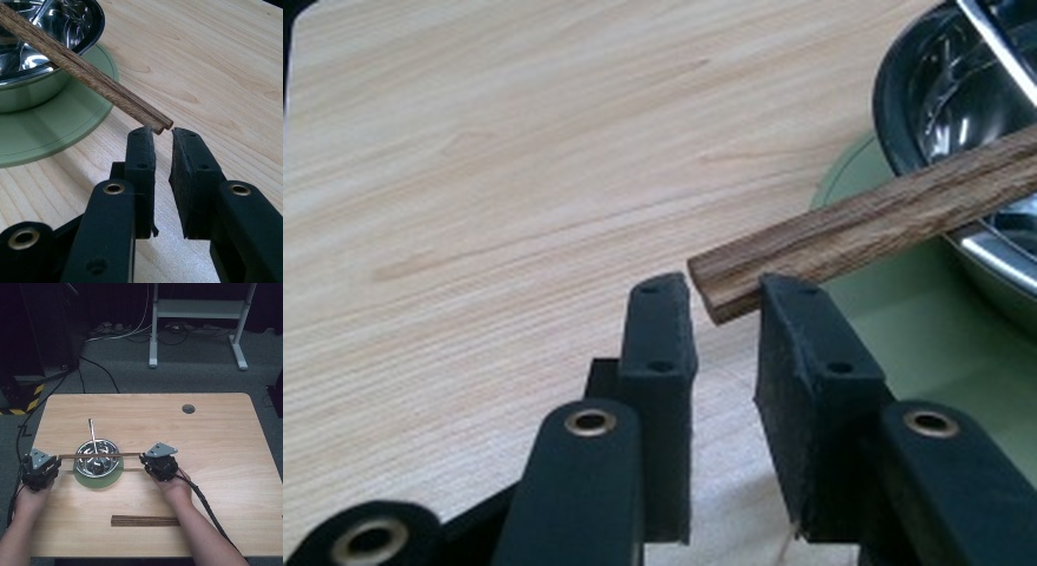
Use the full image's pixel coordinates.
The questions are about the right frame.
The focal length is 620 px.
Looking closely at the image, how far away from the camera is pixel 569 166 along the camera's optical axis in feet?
0.741

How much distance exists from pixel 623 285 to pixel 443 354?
0.185 feet

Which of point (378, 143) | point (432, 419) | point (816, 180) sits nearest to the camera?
point (432, 419)

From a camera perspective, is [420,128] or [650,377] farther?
[420,128]

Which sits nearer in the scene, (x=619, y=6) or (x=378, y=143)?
(x=378, y=143)

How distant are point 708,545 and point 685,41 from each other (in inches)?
8.23

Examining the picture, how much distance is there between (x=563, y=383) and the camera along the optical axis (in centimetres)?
16.9

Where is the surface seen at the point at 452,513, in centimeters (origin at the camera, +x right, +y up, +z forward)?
(-5.1, -5.6, 14.9)

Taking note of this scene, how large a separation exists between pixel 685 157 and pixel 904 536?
17.0 centimetres

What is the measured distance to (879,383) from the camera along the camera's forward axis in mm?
75

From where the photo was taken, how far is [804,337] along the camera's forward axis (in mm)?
84

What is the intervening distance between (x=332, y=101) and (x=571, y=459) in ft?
0.895

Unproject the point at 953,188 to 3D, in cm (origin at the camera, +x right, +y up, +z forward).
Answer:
(4.9, 1.6, 10.3)

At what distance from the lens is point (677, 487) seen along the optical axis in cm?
8.0

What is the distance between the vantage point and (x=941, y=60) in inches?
6.33

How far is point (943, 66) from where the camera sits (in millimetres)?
162

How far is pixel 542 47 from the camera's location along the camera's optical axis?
28.2 cm
